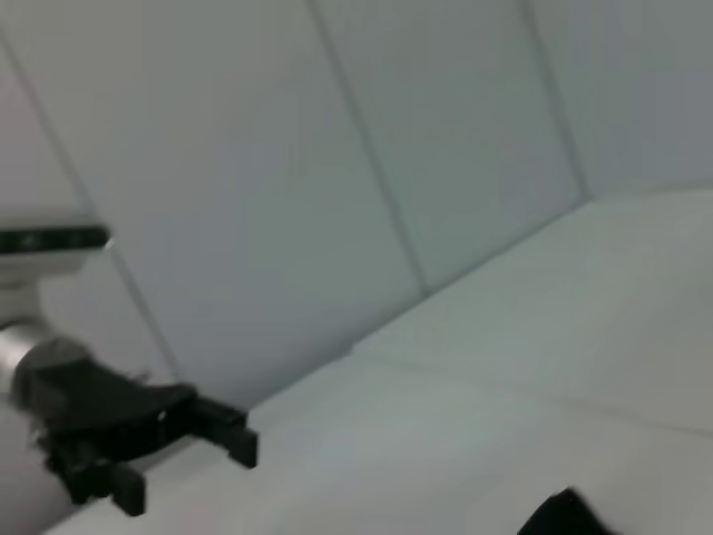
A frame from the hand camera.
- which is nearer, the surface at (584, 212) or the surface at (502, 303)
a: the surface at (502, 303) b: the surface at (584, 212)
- a
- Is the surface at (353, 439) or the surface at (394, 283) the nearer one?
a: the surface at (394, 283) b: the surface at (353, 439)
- b
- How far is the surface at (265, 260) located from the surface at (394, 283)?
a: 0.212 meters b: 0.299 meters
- a
